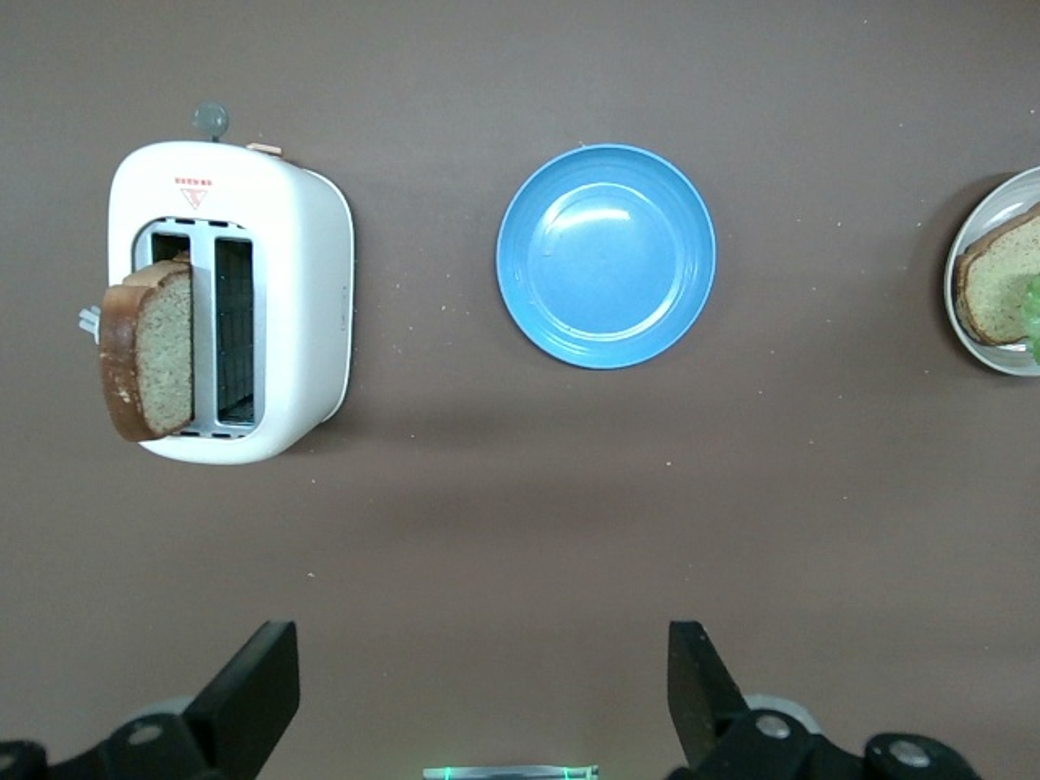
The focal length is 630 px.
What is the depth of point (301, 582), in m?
0.65
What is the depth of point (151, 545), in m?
0.63
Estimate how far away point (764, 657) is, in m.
0.69
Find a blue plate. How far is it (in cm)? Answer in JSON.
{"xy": [605, 236], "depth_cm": 58.0}
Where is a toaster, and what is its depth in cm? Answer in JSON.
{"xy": [265, 226], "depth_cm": 41.9}
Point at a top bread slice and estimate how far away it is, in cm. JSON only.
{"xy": [147, 309], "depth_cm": 36.8}
